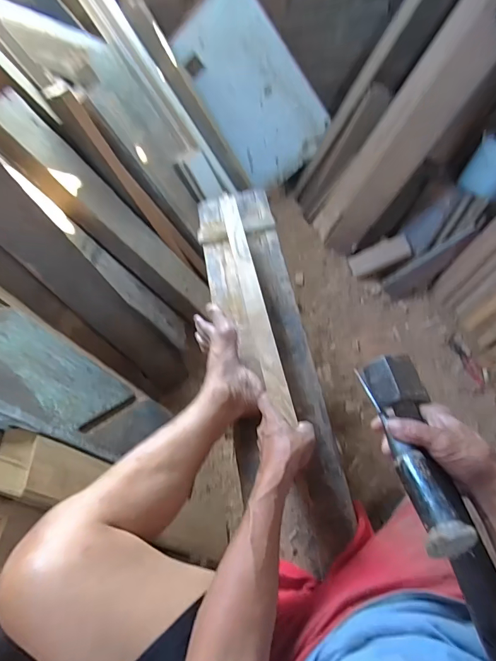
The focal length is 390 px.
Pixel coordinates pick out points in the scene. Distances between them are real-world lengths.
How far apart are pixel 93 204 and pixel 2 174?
0.30 metres

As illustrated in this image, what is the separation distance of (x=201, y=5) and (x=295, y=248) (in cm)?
83.3

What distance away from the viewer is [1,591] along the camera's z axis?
0.40 metres

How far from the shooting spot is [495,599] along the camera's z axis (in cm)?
39.5

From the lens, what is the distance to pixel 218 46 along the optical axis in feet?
4.22

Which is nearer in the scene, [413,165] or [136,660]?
[136,660]

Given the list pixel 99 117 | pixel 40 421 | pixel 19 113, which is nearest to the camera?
pixel 40 421

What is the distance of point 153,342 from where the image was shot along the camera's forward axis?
4.021 ft

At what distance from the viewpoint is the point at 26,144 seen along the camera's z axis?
89.1 cm

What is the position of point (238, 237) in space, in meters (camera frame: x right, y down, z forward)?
(-0.019, -0.193, 0.798)

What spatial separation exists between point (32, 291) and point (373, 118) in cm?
119.1

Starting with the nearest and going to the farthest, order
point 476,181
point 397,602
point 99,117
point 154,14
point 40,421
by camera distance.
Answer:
point 397,602, point 40,421, point 99,117, point 154,14, point 476,181

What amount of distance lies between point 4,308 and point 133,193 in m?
0.56

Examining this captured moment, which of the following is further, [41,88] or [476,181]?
[476,181]

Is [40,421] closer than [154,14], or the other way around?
[40,421]

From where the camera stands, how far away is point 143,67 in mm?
1187

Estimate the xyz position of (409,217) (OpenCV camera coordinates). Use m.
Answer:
(0.598, -0.420, 1.429)

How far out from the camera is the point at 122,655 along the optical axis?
0.40 meters

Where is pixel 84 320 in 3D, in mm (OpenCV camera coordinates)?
(-416, -27, 982)

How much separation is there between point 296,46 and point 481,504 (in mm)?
1556

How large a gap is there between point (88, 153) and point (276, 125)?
2.529 feet

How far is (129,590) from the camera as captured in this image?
0.42m

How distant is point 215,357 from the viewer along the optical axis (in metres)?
0.72
